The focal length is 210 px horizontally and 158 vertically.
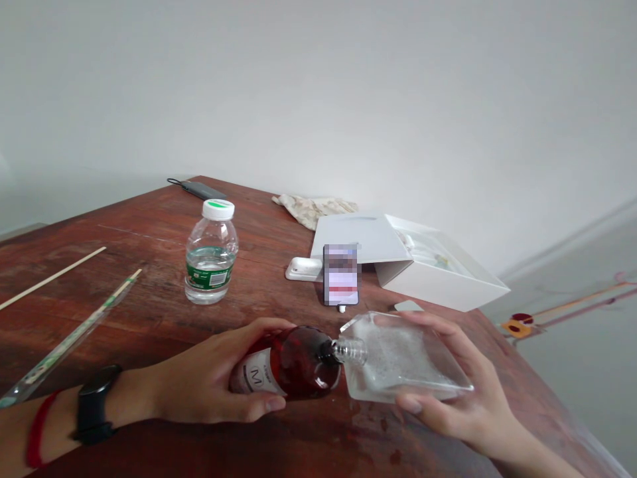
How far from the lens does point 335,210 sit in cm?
78.1

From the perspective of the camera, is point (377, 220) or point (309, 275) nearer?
point (309, 275)

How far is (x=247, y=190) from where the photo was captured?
32.44 inches

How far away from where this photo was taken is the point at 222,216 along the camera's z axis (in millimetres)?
213

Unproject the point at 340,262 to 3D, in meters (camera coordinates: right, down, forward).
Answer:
(0.041, 0.061, 0.411)

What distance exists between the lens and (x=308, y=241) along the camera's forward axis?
59.2 cm

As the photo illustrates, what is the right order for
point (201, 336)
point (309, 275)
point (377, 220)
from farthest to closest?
1. point (377, 220)
2. point (309, 275)
3. point (201, 336)

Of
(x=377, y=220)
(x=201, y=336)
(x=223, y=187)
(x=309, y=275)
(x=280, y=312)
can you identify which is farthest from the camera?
(x=223, y=187)

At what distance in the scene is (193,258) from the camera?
0.243m

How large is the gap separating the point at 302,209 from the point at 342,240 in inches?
10.01

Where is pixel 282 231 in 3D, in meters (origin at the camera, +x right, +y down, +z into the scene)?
(-0.107, -0.029, 0.601)

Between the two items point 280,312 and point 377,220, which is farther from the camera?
point 377,220

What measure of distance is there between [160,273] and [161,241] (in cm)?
11.1

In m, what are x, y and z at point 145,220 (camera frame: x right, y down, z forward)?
(-0.404, -0.059, 0.433)

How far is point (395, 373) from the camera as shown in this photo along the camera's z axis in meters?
0.179

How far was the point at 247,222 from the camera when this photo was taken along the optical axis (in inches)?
23.09

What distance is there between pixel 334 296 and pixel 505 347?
1.307ft

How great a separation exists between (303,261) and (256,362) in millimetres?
236

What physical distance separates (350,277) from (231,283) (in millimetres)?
227

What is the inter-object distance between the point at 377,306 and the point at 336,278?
13.0 centimetres

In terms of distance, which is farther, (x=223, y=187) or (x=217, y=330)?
(x=223, y=187)

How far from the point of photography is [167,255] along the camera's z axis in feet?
1.203

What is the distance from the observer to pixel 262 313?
1.100 feet
